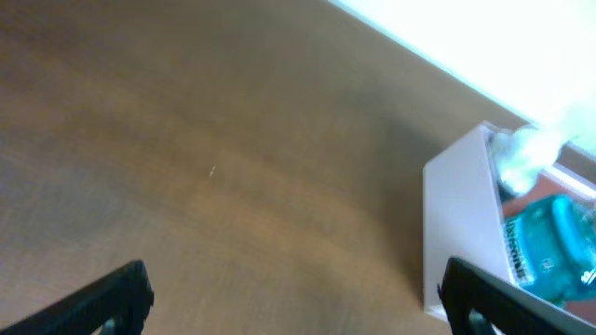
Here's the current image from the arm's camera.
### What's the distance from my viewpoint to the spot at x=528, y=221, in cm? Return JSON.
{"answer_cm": 24.2}

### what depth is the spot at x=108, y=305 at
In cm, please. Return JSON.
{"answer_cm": 7.5}

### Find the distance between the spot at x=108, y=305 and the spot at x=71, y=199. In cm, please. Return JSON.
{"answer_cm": 18.1}

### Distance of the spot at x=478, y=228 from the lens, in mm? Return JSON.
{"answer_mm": 268}

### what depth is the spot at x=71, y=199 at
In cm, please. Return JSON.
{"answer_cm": 21.4}

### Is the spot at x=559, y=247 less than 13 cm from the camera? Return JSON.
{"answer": false}

